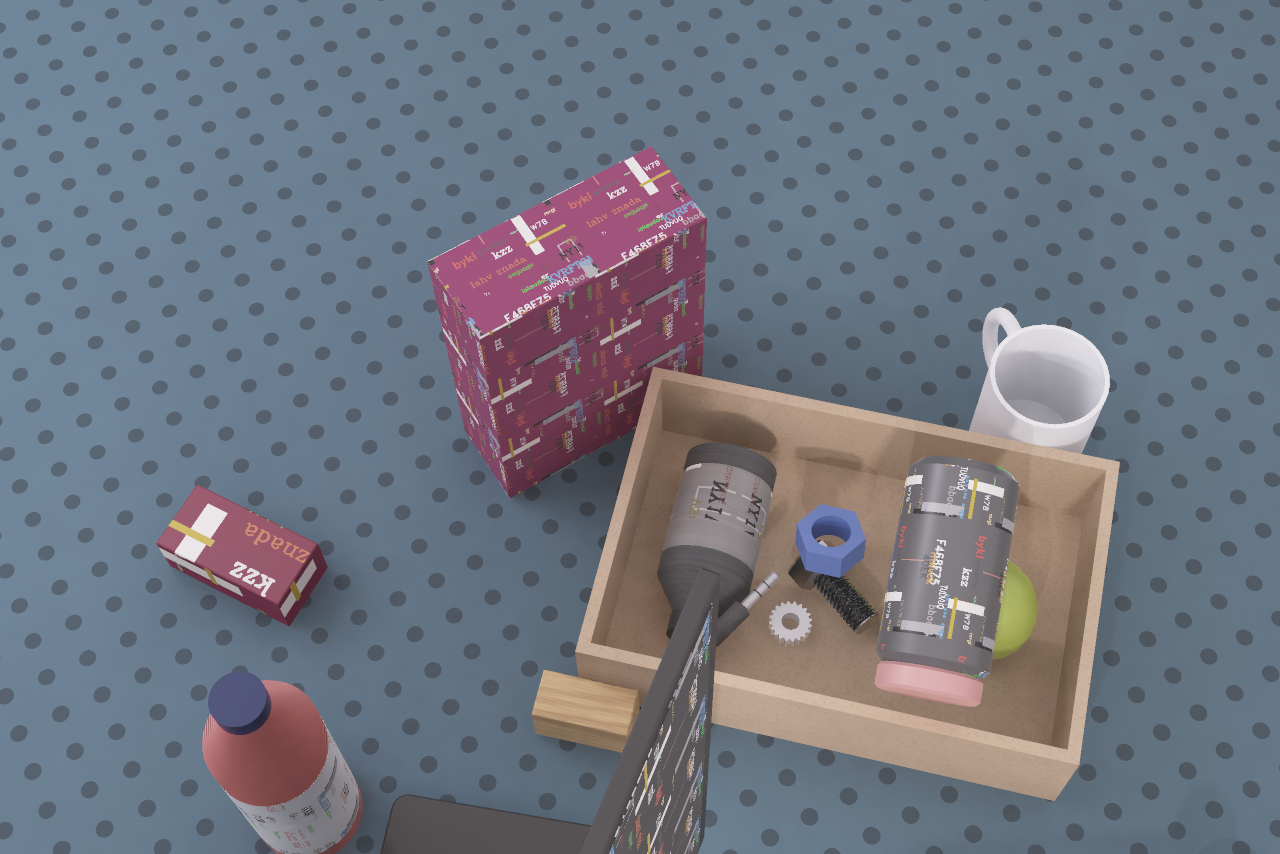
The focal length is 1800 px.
depth of the block near <585, 711>
[a] 1093 mm [b] 553 mm [c] 279 mm [d] 141 mm
Answer: [a] 1093 mm
Test: the box near <243, 555> width greater than 80 mm?
[a] Yes [b] No
Answer: [b] No
Could you tell me how far apart the block near <585, 711> and the plug near <741, 608> really are?
[a] 114 mm [b] 42 mm [c] 69 mm
Answer: [a] 114 mm
The box near <243, 555>, length end to end?
[a] 100 mm [b] 257 mm [c] 62 mm [d] 160 mm
Answer: [a] 100 mm
